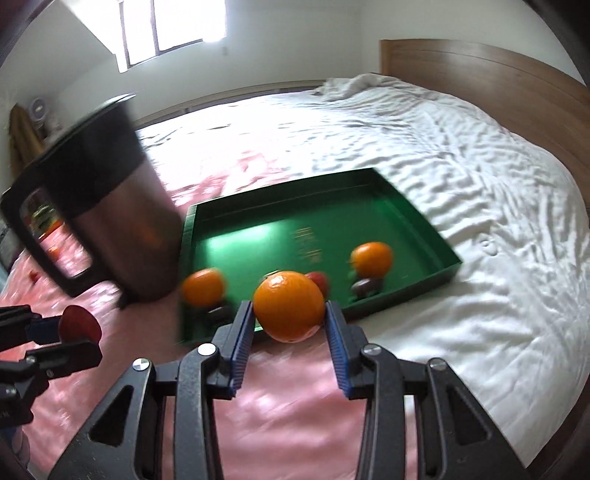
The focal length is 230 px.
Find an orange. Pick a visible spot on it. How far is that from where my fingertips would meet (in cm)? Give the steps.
Where the fingertips would meet: at (290, 310), depth: about 12.9 cm
Orange: at (290, 307), depth: about 10.4 cm
Ahead = object depth - fingertip depth = 10.4 - 12.9 = -2.5 cm
Right of the fingertips: about -0.1 cm
Down from the fingertips: about -0.8 cm
Straight-line distance = sqrt(ahead^2 + right^2 + down^2) = sqrt((-2.5)^2 + (-0.1)^2 + (-0.8)^2) = 2.6 cm
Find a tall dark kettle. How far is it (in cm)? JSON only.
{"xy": [99, 179], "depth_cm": 14.5}
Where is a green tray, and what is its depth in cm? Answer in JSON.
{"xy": [304, 225], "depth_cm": 30.7}
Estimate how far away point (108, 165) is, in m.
0.15
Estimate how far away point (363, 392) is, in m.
0.06
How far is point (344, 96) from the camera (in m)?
0.92
